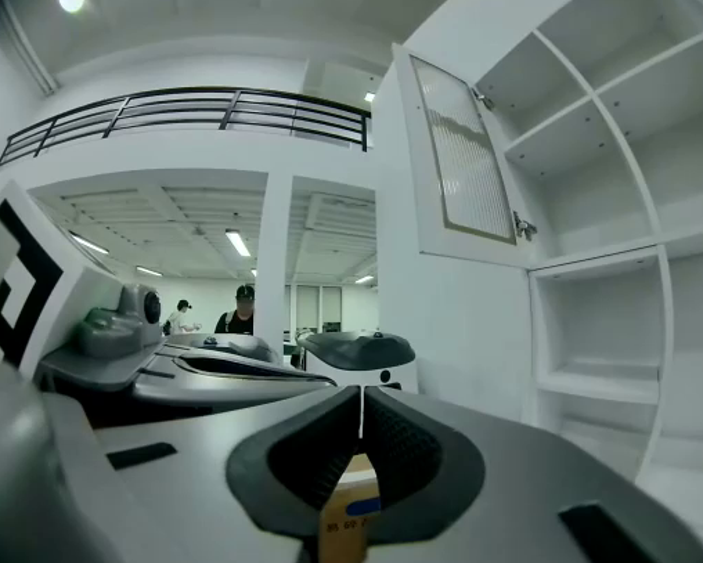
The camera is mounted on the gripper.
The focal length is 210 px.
Prompt: Give me the depth of the surface at (175, 228). Use feet.
Response: Around 8.8 feet.

Prompt: What is the Euclidean distance between the surface at (332, 157) and the surface at (175, 228) (feet)?
Response: Around 8.8 feet.

Prompt: Estimate the true distance between the surface at (269, 129) and the surface at (509, 386). Use feet.
Response: Around 9.1 feet.

Prompt: Estimate depth: the surface at (509, 386). Use feet.
Response: Around 1.9 feet.

Prompt: So how far away from us is the surface at (173, 307) in this picture (feet)?
Response: Around 13.4 feet.

Prompt: Let me know the depth of the surface at (479, 177). Use feet.
Response: Around 1.2 feet.

Prompt: Which has more distance from the camera: the surface at (519, 378) or the surface at (269, 129)?
Response: The surface at (269, 129).

